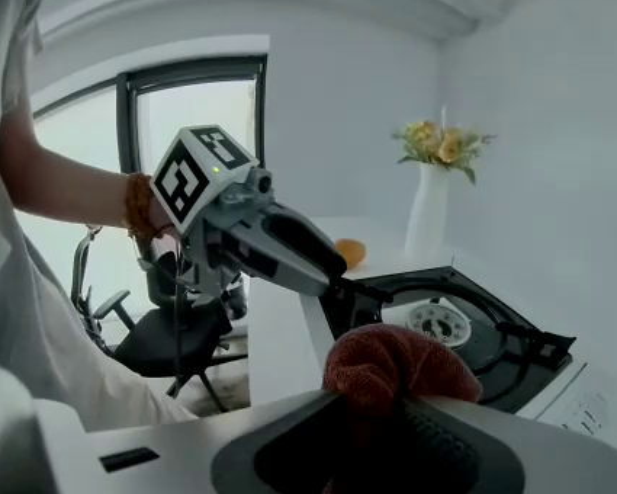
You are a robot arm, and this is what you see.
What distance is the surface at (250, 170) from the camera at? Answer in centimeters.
22.7 centimeters
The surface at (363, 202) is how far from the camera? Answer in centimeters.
135.7 centimeters
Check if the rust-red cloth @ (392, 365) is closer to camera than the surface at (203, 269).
Yes
